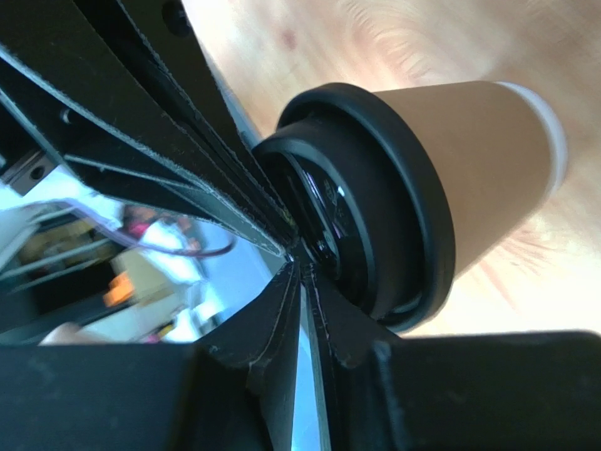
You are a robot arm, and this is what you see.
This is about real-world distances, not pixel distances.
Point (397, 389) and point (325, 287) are 0.082 meters apart.
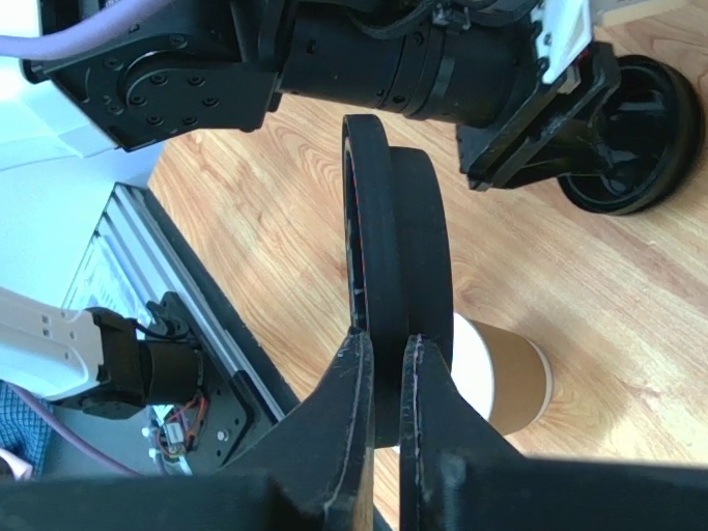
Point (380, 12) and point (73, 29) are 0.112 meters apart.
